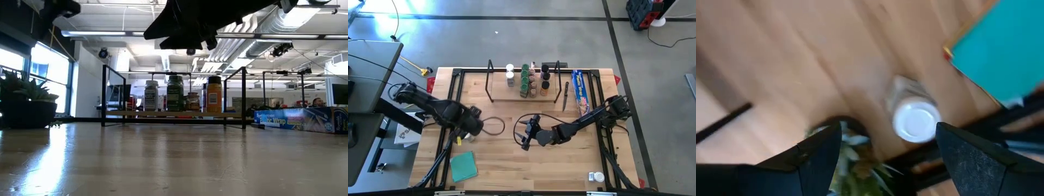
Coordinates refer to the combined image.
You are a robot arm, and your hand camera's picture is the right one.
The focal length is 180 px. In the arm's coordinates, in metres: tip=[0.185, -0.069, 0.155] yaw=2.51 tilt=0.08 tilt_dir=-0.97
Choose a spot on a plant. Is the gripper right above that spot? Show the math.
Plant: pixel (851, 158)
Where the gripper would land: (886, 77)
Error right in the image ≈ -0.040 m
Error up in the image ≈ -0.078 m
Image right, in the arm's axes = (cos(yaw), sin(yaw)) = (cos(2.51), sin(2.51)) = (-0.807, 0.590)
Image up, in the arm's axes = (-sin(yaw), cos(yaw)) = (-0.590, -0.807)
Move = error right × image right + error up × image up = -0.040 × (-0.807, 0.590) + (-0.078) × (-0.590, -0.807) = (0.078, 0.039) m
Target = tip + move = (0.185, -0.069) + (0.078, 0.039) = (0.263, -0.030) m
Length of the move = √(0.078² + 0.039²) = 0.087 m
Lined up (within 0.02 m)? 0.087 ≥ 0.02, so no
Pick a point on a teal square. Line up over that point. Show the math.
Teal square: pixel (1001, 49)
Where the gripper would land: (886, 77)
Error right in the image ≈ 0.150 m
Error up in the image ≈ 0.042 m
Image right, in the arm's axes = (cos(yaw), sin(yaw)) = (cos(2.51), sin(2.51)) = (-0.807, 0.590)
Image up, in the arm's axes = (-sin(yaw), cos(yaw)) = (-0.590, -0.807)
Move = error right × image right + error up × image up = 0.150 × (-0.807, 0.590) + 0.042 × (-0.590, -0.807) = (-0.146, 0.055) m
Target = tip + move = (0.185, -0.069) + (-0.146, 0.055) = (0.039, -0.014) m
Length of the move = √((-0.146)² + 0.055²) = 0.156 m
Lined up to begin with (within 0.02 m)? 0.156 ≥ 0.02, so no
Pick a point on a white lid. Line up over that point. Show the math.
White lid: pixel (914, 117)
Where the gripper would land: (886, 77)
Error right in the image ≈ 0.027 m
Error up in the image ≈ -0.018 m
Image right, in the arm's axes = (cos(yaw), sin(yaw)) = (cos(2.51), sin(2.51)) = (-0.807, 0.590)
Image up, in the arm's axes = (-sin(yaw), cos(yaw)) = (-0.590, -0.807)
Move = error right × image right + error up × image up = 0.027 × (-0.807, 0.590) + (-0.018) × (-0.590, -0.807) = (-0.011, 0.030) m
Target = tip + move = (0.185, -0.069) + (-0.011, 0.030) = (0.174, -0.039) m
Length of the move = √((-0.011)² + 0.030²) = 0.032 m
Lined up to begin with (within 0.02 m)? 0.032 ≥ 0.02, so no
